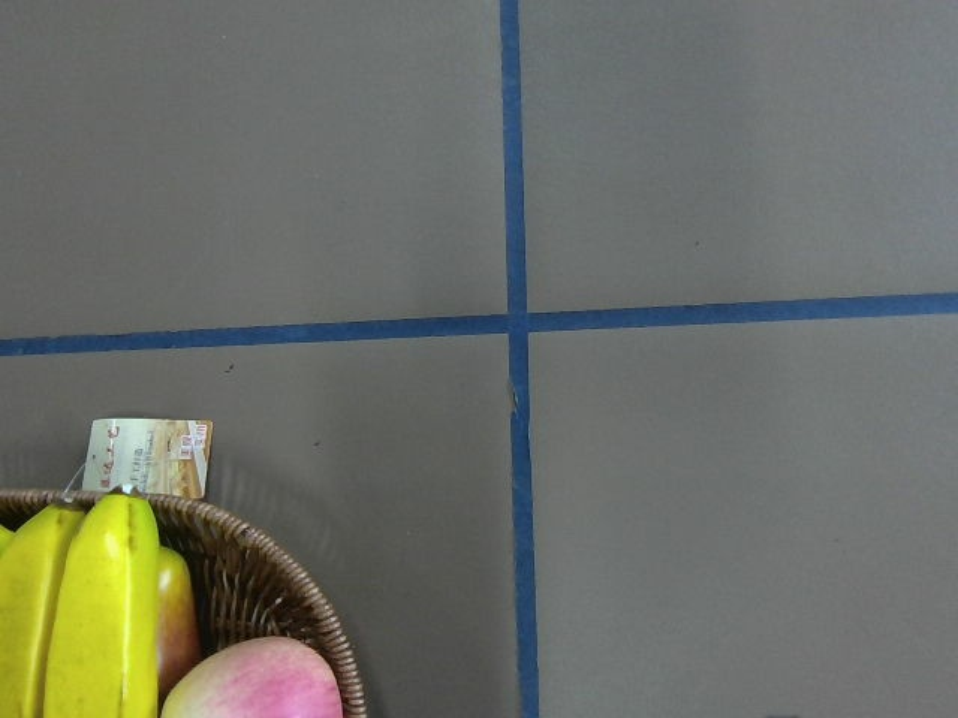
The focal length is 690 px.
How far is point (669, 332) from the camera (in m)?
0.352
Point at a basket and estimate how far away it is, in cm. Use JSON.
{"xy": [255, 591], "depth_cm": 35.7}
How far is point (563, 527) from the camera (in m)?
0.351
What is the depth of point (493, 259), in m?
0.367
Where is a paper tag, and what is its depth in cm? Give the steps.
Position in the image: (151, 455)
Edges: (89, 451), (209, 459)
Size in the image = sqrt((209 - 89)^2 + (459 - 451)^2) = 120 px
Actual size: about 6.9 cm
Depth = focal length * actual size / size in the image = 690 * 6.9 / 120 = 39.7 cm
